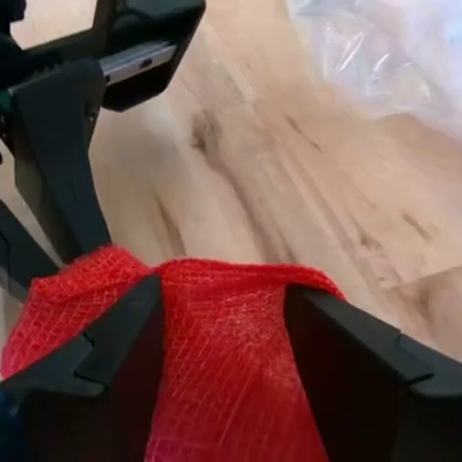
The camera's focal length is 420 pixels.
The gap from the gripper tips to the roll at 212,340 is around 1.5 centimetres.
